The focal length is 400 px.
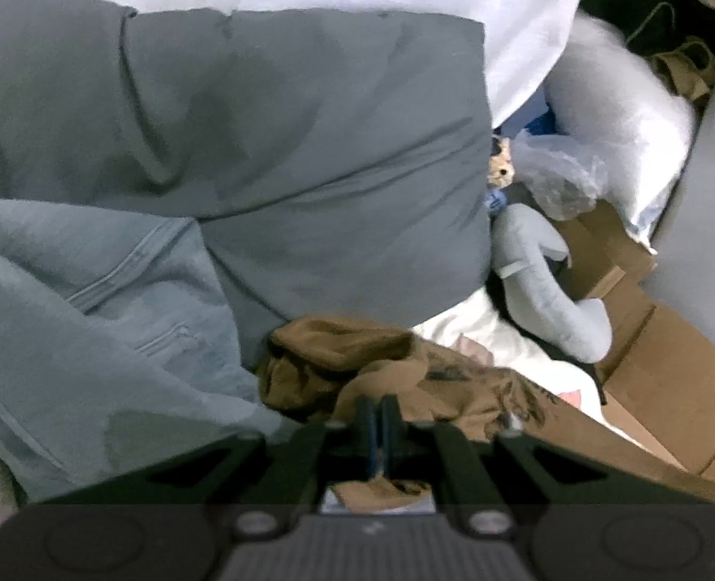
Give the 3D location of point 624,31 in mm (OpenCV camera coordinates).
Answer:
(511, -519, 516)

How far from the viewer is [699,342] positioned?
52.2 cm

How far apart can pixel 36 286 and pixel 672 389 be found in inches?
36.26

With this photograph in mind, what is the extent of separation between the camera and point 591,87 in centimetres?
59.1

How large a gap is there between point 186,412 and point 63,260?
14.4 cm

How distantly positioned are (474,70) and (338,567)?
0.594 meters

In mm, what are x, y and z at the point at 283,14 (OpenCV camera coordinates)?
(-82, -295, 343)

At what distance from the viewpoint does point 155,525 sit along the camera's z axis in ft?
0.169

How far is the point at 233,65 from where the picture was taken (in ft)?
0.980

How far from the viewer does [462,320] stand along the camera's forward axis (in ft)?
1.852

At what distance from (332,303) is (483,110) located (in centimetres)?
34.9

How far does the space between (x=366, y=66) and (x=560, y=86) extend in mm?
530

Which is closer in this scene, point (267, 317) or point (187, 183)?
point (187, 183)

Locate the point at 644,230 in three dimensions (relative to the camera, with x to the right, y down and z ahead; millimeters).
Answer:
(518, -117, 573)

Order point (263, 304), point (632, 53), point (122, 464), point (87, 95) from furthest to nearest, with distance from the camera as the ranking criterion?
1. point (632, 53)
2. point (263, 304)
3. point (87, 95)
4. point (122, 464)

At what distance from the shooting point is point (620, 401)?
2.160 feet

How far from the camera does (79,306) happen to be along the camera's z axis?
0.256 m

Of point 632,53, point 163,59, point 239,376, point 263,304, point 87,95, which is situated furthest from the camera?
point 632,53

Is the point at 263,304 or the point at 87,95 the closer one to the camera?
the point at 87,95

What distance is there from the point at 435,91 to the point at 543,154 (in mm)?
312

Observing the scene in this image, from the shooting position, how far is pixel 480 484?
68 mm

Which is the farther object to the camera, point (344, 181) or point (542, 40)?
point (542, 40)

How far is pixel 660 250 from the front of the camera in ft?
2.020
